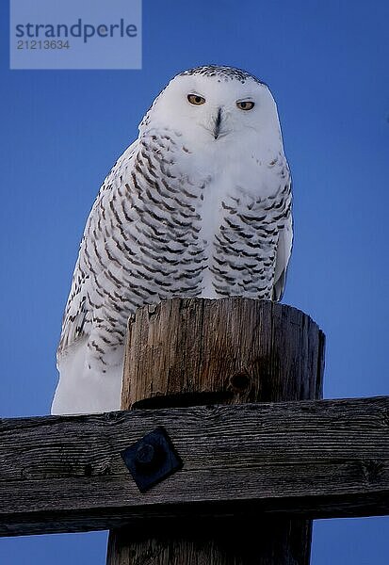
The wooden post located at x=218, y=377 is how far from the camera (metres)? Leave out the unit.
1.60

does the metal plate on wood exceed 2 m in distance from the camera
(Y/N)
N

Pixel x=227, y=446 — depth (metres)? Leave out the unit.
1.49

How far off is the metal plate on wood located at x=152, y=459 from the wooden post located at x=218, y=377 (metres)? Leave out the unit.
0.16

